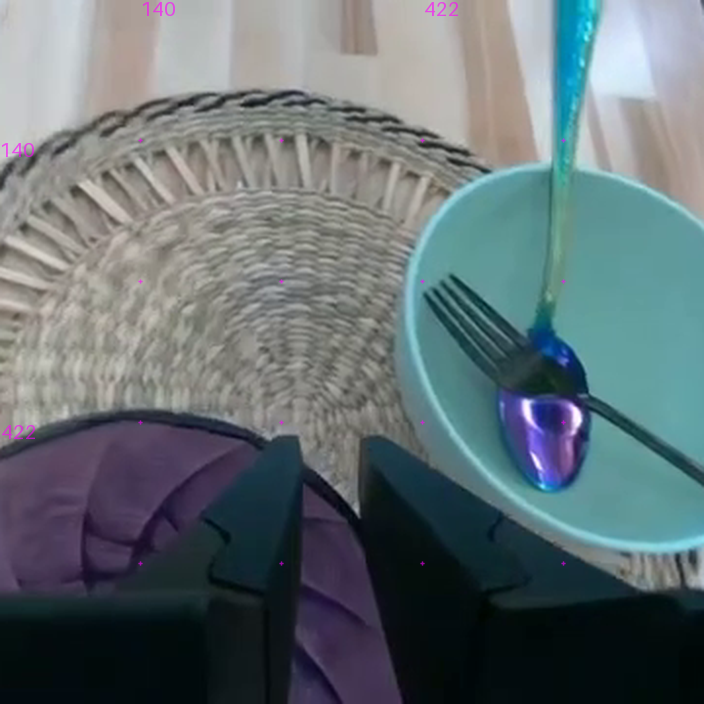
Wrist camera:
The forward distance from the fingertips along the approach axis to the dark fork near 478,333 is 16.4 centimetres.
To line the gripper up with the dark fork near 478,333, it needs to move 7.6 centimetres right.
